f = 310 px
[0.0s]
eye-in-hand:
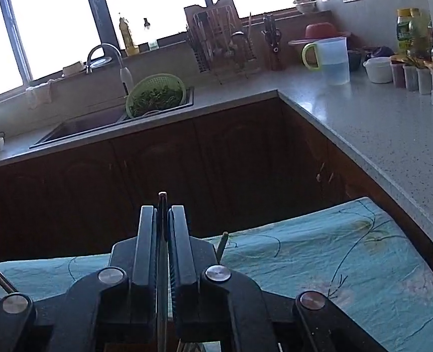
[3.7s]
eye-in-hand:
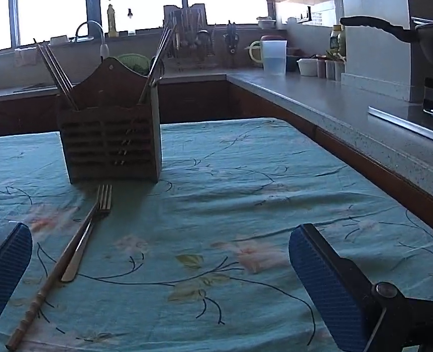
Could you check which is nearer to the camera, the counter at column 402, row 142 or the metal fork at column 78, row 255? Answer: the metal fork
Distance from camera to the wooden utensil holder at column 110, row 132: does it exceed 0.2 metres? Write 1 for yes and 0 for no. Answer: 1
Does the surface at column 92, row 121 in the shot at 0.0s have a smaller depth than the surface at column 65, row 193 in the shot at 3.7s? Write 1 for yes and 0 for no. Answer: 0
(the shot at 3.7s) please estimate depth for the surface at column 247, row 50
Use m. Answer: 1.83 metres
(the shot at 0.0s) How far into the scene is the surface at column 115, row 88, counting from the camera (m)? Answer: 1.63 metres
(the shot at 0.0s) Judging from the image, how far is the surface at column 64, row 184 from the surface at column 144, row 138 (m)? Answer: 0.45 metres
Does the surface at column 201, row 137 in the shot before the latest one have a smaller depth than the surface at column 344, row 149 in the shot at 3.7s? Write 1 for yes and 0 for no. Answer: 0
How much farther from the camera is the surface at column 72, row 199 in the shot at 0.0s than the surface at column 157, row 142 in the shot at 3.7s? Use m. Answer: 0.88 metres
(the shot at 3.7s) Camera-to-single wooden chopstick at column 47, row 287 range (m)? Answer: 0.23 metres
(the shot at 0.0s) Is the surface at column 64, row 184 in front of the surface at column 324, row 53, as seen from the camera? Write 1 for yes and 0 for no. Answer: 0
